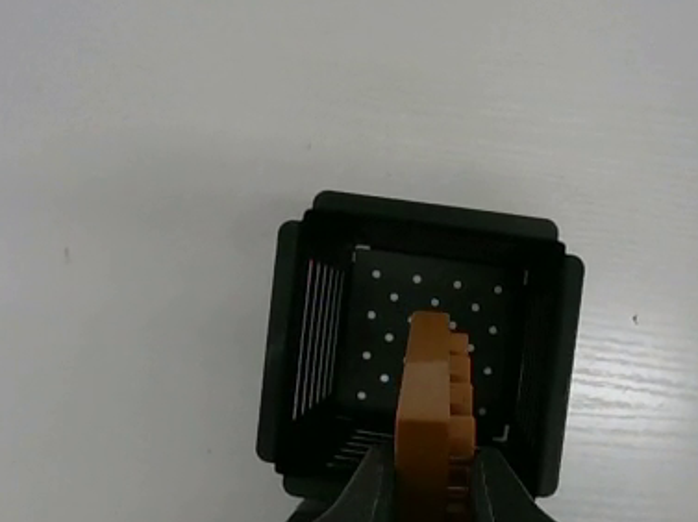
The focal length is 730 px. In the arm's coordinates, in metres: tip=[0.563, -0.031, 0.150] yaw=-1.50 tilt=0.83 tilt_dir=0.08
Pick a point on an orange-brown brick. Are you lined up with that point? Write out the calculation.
Orange-brown brick: pixel (434, 397)
Going straight down, the gripper lands at: (433, 459)
Error right in the picture ≈ 0.000 m
Error up in the picture ≈ 0.013 m
Picture right, in the arm's axes = (cos(yaw), sin(yaw)) = (cos(-1.50), sin(-1.50)) = (0.071, -0.997)
Picture up, in the arm's axes = (-sin(yaw), cos(yaw)) = (0.997, 0.071)
Move = error right * picture right + error up * picture up = 0.000 * (0.071, -0.997) + 0.013 * (0.997, 0.071) = (0.013, 0.001) m
New position = tip + move = (0.563, -0.031) + (0.013, 0.001) = (0.576, -0.030) m
Length of the move = sqrt(0.013^2 + 0.001^2) = 0.013 m
Lined up (within 0.02 m)? 0.013 < 0.02, so yes
